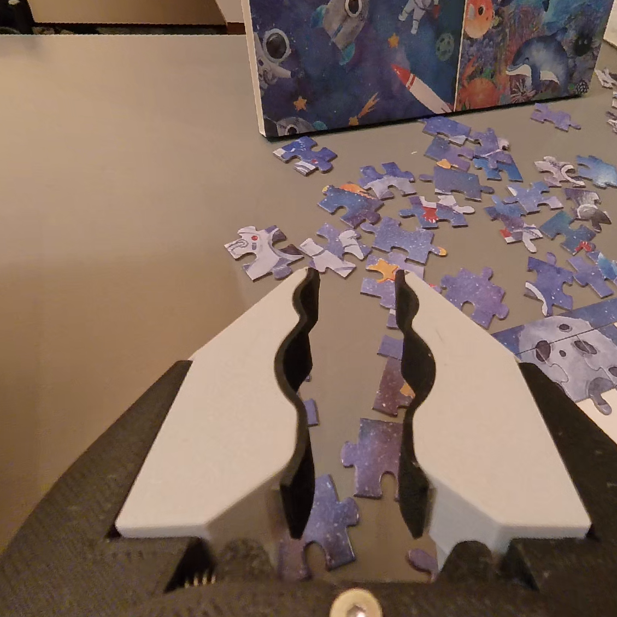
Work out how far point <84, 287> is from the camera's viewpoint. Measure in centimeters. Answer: About 21 centimetres.
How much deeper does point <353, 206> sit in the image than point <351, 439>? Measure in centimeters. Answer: About 8 centimetres.
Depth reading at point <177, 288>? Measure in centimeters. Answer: About 22 centimetres.
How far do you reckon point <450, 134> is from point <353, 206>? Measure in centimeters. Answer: About 12 centimetres.
